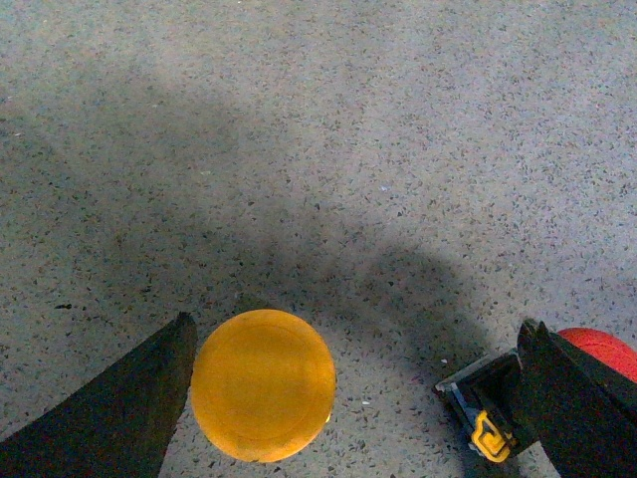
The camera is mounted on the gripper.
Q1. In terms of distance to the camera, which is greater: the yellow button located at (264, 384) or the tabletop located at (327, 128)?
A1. the tabletop

